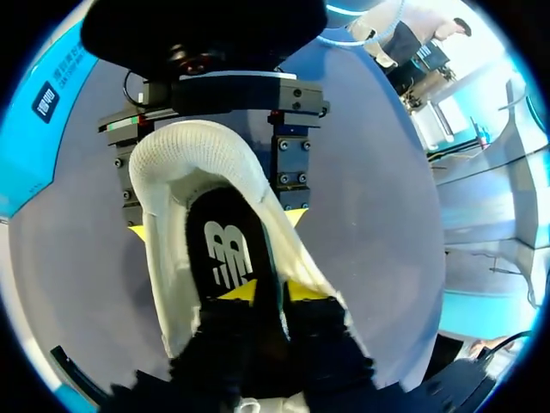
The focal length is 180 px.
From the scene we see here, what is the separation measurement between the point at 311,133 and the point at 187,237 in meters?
0.167

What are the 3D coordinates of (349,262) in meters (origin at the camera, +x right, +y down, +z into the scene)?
(0.083, 0.057, 0.181)

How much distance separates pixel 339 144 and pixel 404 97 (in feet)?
8.248

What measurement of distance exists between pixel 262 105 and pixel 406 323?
1.140ft

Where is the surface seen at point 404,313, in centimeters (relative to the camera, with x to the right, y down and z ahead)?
(20.5, 16.1, 19.6)

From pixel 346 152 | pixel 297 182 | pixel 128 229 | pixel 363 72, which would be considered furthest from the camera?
pixel 363 72

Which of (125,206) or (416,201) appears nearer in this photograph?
(125,206)

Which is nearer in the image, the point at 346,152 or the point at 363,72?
the point at 346,152

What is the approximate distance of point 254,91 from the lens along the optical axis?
71 millimetres

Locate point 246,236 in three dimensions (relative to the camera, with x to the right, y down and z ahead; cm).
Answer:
(-1.8, 1.7, 11.9)

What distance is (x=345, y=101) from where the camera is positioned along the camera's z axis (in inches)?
8.58

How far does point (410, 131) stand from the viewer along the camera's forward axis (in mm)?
255

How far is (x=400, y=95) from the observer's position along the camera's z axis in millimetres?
1523

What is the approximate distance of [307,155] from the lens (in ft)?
0.343

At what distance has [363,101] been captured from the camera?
0.752 ft

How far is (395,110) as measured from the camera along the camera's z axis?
0.833 ft

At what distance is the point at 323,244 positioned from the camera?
0.176 m

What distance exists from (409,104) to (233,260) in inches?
106.37

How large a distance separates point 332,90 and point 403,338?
0.418 m

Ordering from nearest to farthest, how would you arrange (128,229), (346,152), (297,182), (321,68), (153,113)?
(153,113)
(297,182)
(128,229)
(346,152)
(321,68)

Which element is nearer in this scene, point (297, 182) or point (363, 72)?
point (297, 182)

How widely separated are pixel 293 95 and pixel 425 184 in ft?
1.035

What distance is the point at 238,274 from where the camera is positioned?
119 mm
